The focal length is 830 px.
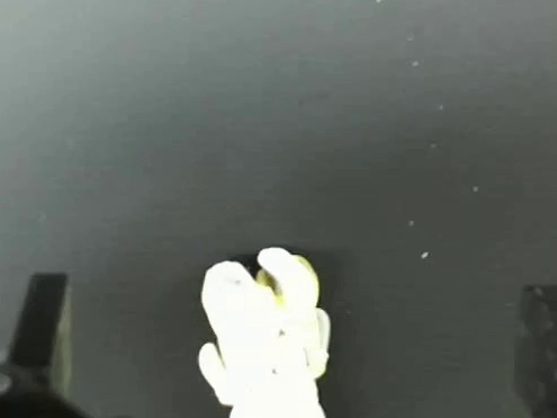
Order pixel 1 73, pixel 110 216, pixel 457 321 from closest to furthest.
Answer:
pixel 1 73
pixel 110 216
pixel 457 321

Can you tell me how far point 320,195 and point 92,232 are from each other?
82mm

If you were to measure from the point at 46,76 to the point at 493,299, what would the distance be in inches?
7.06

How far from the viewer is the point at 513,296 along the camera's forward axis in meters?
0.318

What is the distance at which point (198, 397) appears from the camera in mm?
315

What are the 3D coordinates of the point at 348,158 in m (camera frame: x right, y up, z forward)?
(0.023, 0.018, 0.294)

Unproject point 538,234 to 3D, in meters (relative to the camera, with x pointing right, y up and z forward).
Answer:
(0.090, -0.009, 0.311)

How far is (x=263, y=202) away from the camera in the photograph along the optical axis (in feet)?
0.967

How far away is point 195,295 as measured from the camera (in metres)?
0.302

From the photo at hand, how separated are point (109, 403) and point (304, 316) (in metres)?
0.086

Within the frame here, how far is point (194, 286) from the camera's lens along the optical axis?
301mm

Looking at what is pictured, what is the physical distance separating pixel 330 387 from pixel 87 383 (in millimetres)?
93

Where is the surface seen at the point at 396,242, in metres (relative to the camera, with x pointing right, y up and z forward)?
(0.041, -0.012, 0.306)

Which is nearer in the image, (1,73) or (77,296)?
(1,73)

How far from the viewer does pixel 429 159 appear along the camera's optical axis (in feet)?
0.977

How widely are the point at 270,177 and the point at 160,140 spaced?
4.1cm

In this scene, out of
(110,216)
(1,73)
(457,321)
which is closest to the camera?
(1,73)

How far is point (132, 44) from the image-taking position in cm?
27.2

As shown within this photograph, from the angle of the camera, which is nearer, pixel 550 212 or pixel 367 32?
pixel 367 32

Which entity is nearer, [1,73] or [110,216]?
[1,73]

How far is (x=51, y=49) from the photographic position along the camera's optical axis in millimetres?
269

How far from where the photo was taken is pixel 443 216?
305mm

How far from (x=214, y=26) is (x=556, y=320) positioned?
16.0cm
